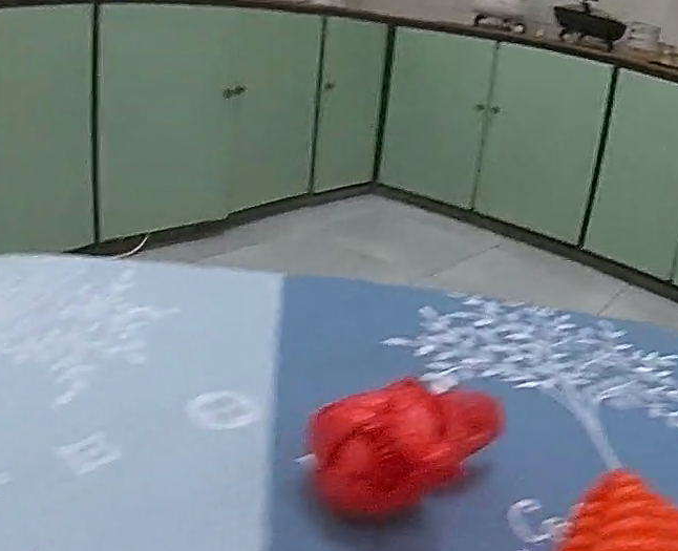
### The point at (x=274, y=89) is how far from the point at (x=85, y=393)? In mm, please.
Approximately 1915 mm.

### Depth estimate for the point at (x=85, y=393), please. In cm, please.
Its depth is about 29 cm.

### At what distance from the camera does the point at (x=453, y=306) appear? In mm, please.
435 mm, roughly.

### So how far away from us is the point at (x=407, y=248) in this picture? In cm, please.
It's about 213 cm away.

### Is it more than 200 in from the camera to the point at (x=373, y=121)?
no

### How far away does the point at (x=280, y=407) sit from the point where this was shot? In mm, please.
It's roughly 303 mm from the lens.

